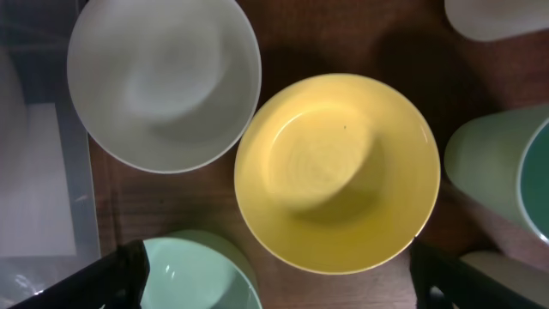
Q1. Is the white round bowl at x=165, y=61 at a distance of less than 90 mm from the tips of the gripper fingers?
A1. no

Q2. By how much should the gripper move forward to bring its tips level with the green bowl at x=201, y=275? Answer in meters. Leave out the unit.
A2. 0.091

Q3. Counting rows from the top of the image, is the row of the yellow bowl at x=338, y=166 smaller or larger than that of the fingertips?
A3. smaller

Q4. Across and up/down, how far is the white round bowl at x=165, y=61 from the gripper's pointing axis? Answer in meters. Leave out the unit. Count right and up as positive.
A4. (-0.082, 0.047)

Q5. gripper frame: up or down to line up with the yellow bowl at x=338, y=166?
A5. down

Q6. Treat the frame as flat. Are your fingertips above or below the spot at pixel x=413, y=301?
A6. above

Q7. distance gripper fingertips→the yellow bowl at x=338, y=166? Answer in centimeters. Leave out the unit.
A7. 12.6

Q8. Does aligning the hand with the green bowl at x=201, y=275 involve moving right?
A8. no

